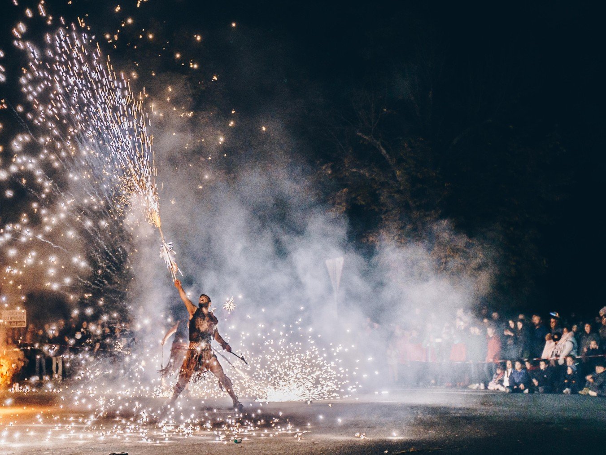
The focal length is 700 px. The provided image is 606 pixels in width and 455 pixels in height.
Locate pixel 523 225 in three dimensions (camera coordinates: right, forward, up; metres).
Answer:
(5.37, 17.30, 0.04)

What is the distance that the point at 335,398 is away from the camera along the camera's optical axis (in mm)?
13104

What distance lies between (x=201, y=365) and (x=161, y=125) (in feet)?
27.4

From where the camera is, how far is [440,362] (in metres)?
15.4

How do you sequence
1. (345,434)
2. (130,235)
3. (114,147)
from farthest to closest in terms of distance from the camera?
1. (130,235)
2. (114,147)
3. (345,434)

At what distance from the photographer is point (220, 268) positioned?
1815 cm

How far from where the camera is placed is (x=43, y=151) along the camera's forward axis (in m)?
17.6

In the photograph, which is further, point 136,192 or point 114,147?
point 136,192

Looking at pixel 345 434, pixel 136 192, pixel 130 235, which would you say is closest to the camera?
pixel 345 434

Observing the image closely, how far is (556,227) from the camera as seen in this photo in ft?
67.2

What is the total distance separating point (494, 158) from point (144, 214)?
348 inches

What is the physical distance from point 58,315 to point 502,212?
49.8ft

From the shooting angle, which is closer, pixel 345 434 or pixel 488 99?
pixel 345 434

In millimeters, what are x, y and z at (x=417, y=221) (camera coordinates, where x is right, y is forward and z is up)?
(2846, 17540, 146)

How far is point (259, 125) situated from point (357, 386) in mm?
7407

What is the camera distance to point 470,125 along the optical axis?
1896cm

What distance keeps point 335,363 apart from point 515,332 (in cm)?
384

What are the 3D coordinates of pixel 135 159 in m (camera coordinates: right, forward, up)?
(-3.22, 13.25, 1.30)

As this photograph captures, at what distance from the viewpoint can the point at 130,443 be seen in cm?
791

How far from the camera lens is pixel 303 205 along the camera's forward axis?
18.9 metres

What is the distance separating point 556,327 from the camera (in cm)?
1369

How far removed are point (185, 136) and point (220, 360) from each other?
5727mm
